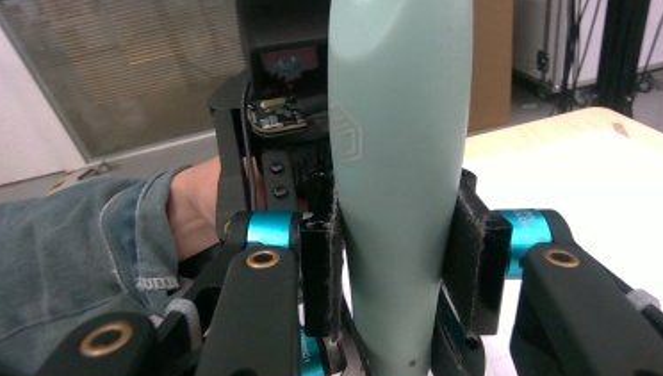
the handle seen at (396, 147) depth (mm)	70
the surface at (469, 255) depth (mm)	77
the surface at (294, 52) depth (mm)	128
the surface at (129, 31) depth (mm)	2296
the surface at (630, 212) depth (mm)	383
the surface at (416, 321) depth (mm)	97
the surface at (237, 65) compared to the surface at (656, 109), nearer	surface at (656, 109)
